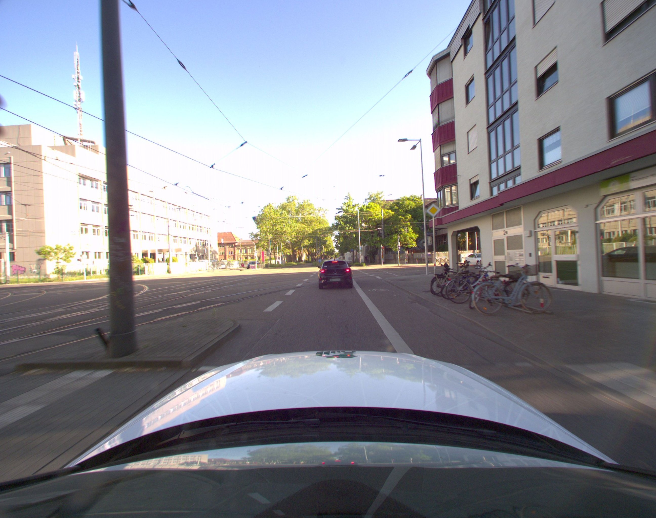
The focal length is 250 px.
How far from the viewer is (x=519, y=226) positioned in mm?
10662

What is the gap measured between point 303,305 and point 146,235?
7135 cm

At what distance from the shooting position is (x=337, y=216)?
46163mm

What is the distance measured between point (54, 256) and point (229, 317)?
45727mm

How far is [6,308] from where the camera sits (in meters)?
10.4

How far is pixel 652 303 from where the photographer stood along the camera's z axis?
588 centimetres

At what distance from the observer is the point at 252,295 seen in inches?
425

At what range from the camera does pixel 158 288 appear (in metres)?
16.5

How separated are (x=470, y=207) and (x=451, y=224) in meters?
4.17

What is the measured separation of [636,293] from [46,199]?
65937 mm

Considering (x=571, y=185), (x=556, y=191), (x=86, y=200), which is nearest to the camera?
(x=571, y=185)

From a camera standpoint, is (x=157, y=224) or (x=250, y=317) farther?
(x=157, y=224)

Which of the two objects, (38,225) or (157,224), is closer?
(38,225)

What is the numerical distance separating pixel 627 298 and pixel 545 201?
424cm

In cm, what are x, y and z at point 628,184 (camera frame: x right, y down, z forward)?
(787, -192, 653)

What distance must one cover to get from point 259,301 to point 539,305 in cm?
831

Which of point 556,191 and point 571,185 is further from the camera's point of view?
point 556,191

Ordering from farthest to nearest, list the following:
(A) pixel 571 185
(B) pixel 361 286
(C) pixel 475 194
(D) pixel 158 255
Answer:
1. (D) pixel 158 255
2. (C) pixel 475 194
3. (B) pixel 361 286
4. (A) pixel 571 185

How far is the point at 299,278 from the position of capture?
19.8m

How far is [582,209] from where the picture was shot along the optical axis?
26.0ft

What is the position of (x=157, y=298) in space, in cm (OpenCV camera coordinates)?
(-808, 185, 1129)

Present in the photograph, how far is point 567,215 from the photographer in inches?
396

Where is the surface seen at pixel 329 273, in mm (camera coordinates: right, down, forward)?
(-152, 712, 11412)
